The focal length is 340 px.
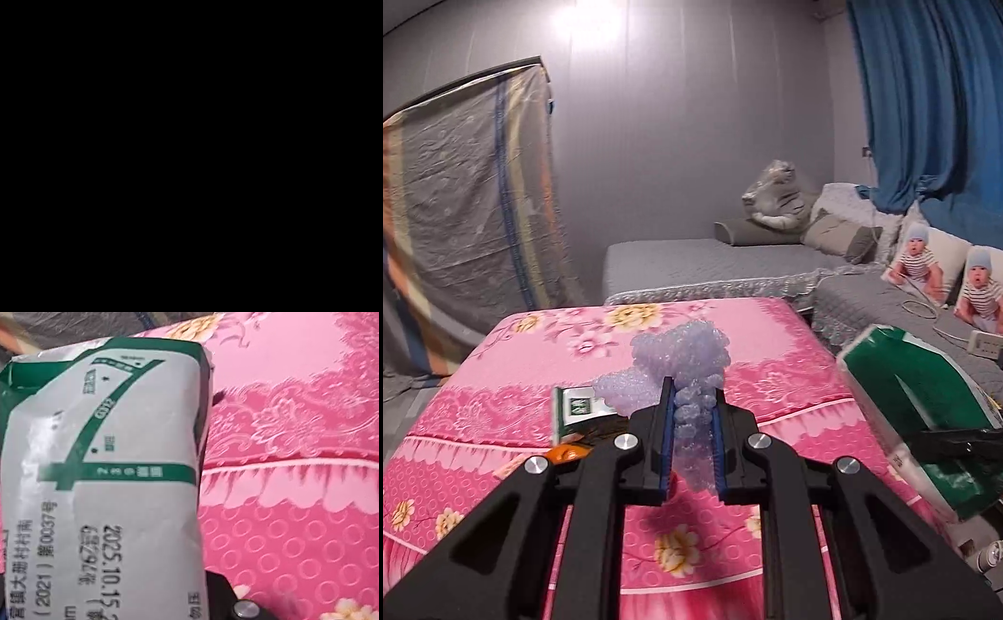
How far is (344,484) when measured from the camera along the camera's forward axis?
0.827 ft

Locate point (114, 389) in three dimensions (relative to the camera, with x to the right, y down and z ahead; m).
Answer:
(-0.021, -0.022, 0.094)

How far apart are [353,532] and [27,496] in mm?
223

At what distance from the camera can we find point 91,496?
0.244 feet

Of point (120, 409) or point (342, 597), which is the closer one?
point (120, 409)

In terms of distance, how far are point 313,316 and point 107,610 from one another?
0.515m

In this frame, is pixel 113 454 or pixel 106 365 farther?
pixel 106 365

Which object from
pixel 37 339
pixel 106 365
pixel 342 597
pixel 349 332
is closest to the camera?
pixel 106 365

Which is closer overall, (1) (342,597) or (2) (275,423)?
(1) (342,597)

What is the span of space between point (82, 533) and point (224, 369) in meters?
0.429

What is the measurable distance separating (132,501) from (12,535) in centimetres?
2.9

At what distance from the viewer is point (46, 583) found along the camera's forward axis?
6.3 centimetres

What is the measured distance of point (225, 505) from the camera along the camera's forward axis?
11.49 inches

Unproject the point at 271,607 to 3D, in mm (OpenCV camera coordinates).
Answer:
(59, 91, 205)

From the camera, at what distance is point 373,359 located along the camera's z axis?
1.121ft

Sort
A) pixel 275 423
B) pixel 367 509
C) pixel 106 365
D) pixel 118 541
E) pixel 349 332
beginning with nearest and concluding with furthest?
1. pixel 118 541
2. pixel 106 365
3. pixel 367 509
4. pixel 275 423
5. pixel 349 332

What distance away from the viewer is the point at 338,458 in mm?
271

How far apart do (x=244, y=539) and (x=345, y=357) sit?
0.256 meters

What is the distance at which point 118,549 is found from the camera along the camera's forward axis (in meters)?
0.070

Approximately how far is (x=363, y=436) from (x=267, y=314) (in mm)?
344

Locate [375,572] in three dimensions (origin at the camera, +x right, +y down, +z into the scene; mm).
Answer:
(133, 70, 198)

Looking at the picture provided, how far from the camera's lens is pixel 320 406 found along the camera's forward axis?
1.056 ft

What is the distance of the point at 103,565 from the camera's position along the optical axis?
68mm
